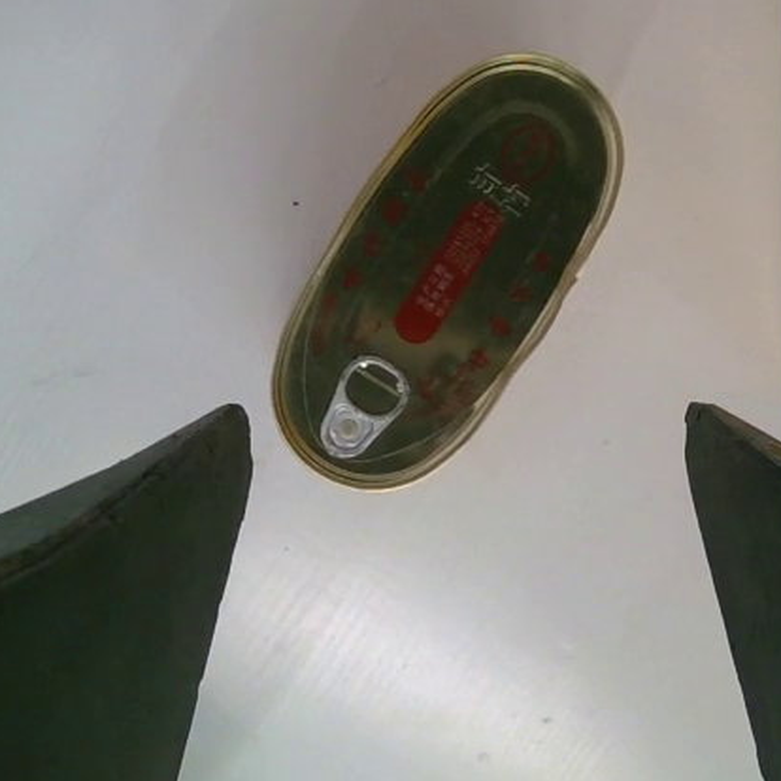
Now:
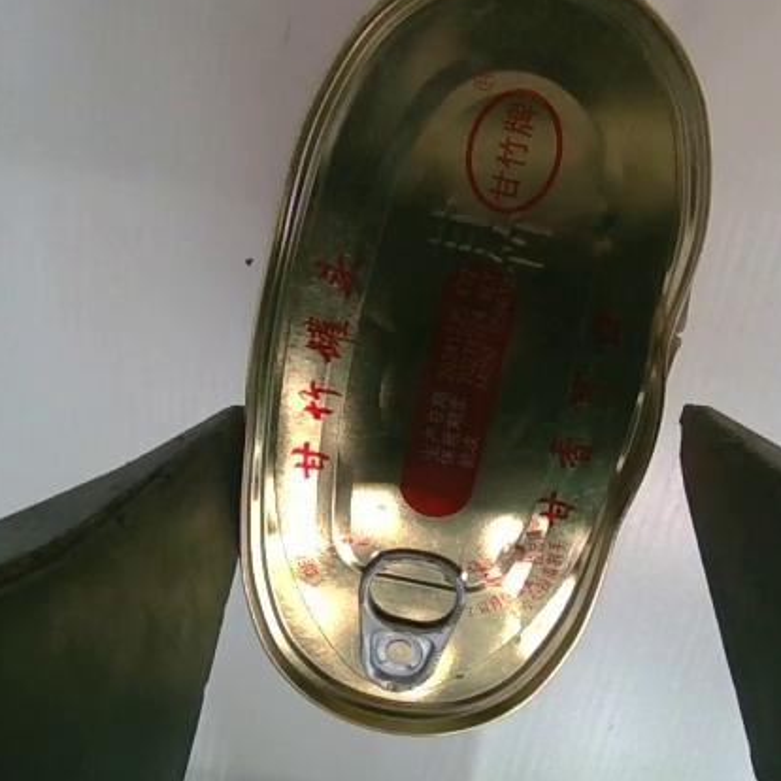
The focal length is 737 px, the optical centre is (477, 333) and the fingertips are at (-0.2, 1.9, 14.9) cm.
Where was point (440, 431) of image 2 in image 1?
[431, 289]
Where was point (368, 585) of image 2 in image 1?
[347, 376]
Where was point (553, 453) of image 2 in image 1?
[490, 324]
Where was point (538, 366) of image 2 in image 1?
[499, 270]
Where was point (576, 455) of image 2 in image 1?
[502, 329]
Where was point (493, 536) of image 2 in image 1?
[436, 366]
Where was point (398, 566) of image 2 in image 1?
[371, 368]
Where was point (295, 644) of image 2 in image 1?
[288, 401]
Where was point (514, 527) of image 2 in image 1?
[450, 363]
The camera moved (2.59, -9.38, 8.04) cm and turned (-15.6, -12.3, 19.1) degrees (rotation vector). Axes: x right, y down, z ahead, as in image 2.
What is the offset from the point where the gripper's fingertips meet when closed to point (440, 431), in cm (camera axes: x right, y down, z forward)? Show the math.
Match in image 1: (431, 289)
Lens distortion: small
With the camera's turn undone = (431, 289) rotated by (15.6, 12.3, -19.1) degrees = (542, 73)
Parallax in y = 73 - 431 = -358 px
Pixels from centre = 73 - 333 = -260 px
Depth = (focal length × move down - pixels from centre × move ahead) / parallax = (737 × (-9.38) - (-260) × 8.04) / (-358) = (-6913.06 - (-2090.4)) / (-358) = -4822.66 / (-358) = 13.5 cm
Right of the camera = (x - centre x) × depth / focal length = (440 - 477) × 13.5 / 737 = -0.7 cm
Down from the camera = (y - centre y) × depth / focal length = (431 - 333) × 13.5 / 737 = 1.8 cm
From the fingertips = (right, down, depth) - fingertips = (-0.7, 1.8, 13.5) - (-0.2, 1.9, 14.9) = (-0.5, -0.1, -1.4) cm
If I closed now, would that point be between the fingertips? maybe
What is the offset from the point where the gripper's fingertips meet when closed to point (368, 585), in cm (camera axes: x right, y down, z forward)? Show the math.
Match in image 1: (347, 376)
Lens distortion: small
With the camera's turn undone = (347, 376) rotated by (15.6, 12.3, -19.1) degrees = (491, 191)
Parallax in y = 191 - 585 = -394 px
Pixels from centre = 191 - 333 = -142 px
Depth = (focal length × move down - pixels from centre × move ahead) / parallax = (737 × (-9.38) - (-142) × 8.04) / (-394) = (-6913.06 - (-1141.68)) / (-394) = -5771.38 / (-394) = 14.6 cm
Right of the camera = (x - centre x) × depth / focal length = (368 - 477) × 14.6 / 737 = -2.2 cm
Down from the camera = (y - centre y) × depth / focal length = (585 - 333) × 14.6 / 737 = 5.0 cm
From the fingertips = (right, down, depth) - fingertips = (-2.2, 5.0, 14.6) - (-0.2, 1.9, 14.9) = (-2.0, 3.1, -0.3) cm
If I closed now, would that point be between the fingertips? maybe
